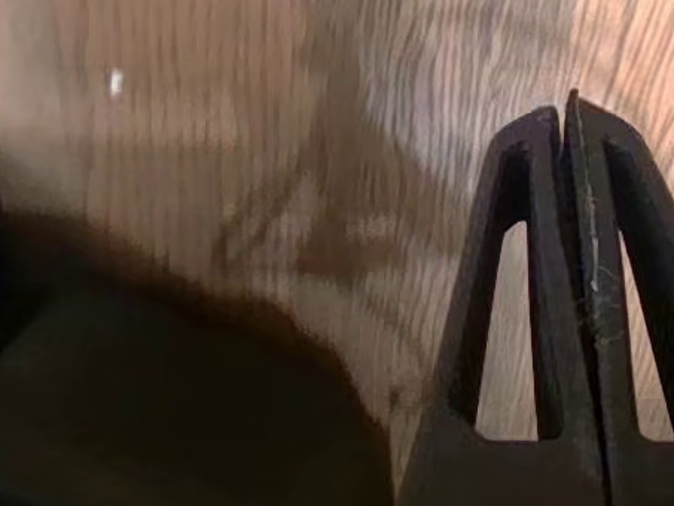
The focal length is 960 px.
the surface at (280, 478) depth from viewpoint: 49.2 centimetres
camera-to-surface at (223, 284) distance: 58.6 centimetres
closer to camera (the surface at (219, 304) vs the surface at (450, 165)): the surface at (450, 165)
